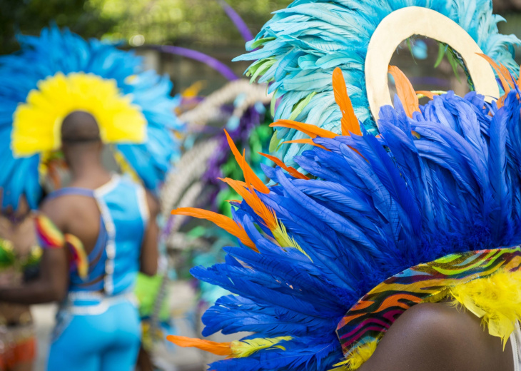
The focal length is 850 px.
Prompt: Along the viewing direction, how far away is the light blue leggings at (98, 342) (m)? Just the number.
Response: 3.16

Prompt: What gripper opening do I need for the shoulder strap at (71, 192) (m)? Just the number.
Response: 0.03

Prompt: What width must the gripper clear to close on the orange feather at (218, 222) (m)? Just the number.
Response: 0.03

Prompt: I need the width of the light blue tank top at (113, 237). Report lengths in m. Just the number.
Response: 0.39

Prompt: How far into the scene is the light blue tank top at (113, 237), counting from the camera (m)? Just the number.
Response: 3.19

